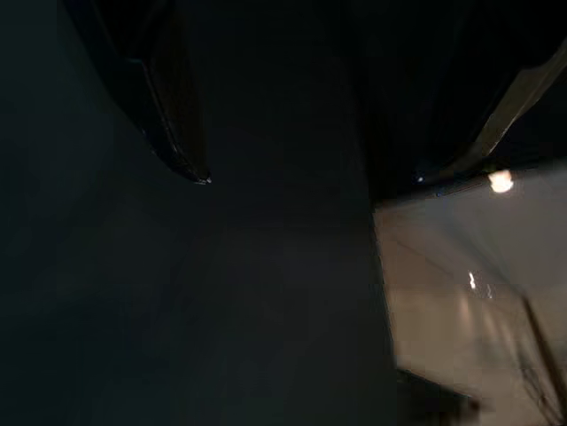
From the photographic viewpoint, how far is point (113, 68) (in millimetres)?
67

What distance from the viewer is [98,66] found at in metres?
0.068

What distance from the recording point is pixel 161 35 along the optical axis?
7.0 cm

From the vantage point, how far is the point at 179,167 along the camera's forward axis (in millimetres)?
94

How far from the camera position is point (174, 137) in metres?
0.083

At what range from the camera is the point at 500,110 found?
0.244ft

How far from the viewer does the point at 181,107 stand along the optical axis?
3.28 inches

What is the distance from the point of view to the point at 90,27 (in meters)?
0.062
